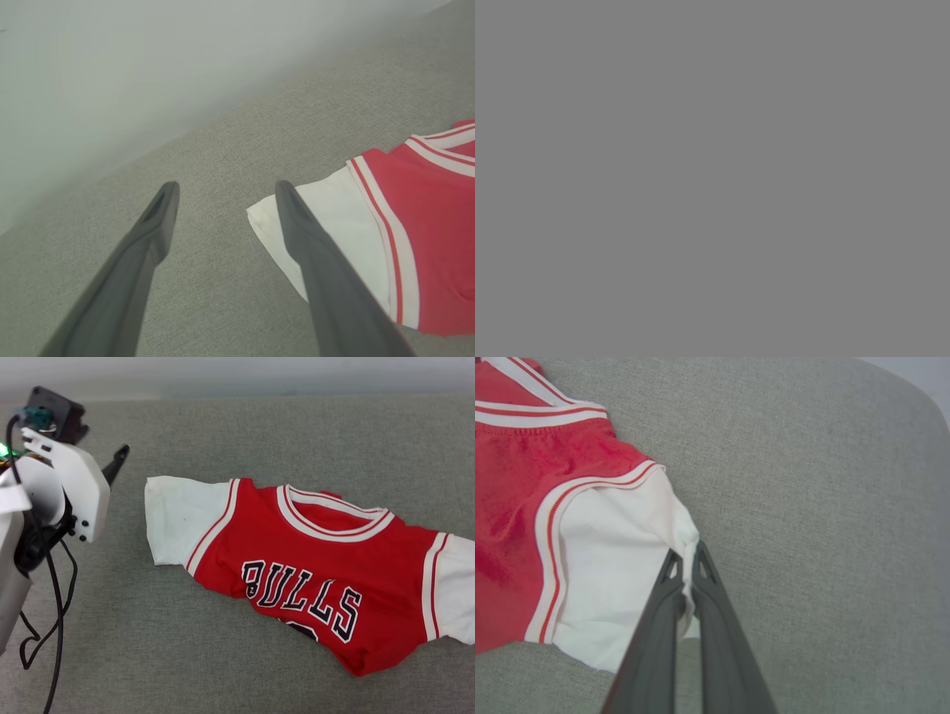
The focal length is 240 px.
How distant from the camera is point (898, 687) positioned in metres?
0.191

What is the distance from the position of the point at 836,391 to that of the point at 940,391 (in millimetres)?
397

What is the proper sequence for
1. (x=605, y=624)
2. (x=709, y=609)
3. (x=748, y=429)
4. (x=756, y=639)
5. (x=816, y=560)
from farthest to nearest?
(x=748, y=429)
(x=816, y=560)
(x=756, y=639)
(x=605, y=624)
(x=709, y=609)

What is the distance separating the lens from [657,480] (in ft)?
0.485

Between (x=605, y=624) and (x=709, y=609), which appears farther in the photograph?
(x=605, y=624)

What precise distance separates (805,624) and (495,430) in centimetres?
26.7

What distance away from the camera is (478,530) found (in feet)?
0.437

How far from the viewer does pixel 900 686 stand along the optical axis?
0.627 feet

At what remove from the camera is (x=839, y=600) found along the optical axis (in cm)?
19.6

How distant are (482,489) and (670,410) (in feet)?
0.511

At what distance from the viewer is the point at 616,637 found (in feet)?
0.452

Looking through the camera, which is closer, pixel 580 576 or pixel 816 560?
pixel 580 576

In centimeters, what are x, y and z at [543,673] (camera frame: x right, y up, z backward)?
(-11.0, -9.1, -14.6)

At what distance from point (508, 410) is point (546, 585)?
13.2cm

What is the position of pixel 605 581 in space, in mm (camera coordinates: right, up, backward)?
(-64, -28, -140)

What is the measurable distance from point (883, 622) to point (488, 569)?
286mm

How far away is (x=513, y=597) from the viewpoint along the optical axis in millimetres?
139

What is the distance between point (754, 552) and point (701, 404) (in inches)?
5.59

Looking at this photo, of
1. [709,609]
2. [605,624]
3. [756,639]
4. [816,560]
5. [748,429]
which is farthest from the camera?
[748,429]

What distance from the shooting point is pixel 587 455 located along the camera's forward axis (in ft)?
0.548

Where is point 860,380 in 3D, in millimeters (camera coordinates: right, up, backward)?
(166, 173, -280)

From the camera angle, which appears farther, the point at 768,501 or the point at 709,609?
the point at 768,501

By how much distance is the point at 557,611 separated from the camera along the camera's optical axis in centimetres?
14.2
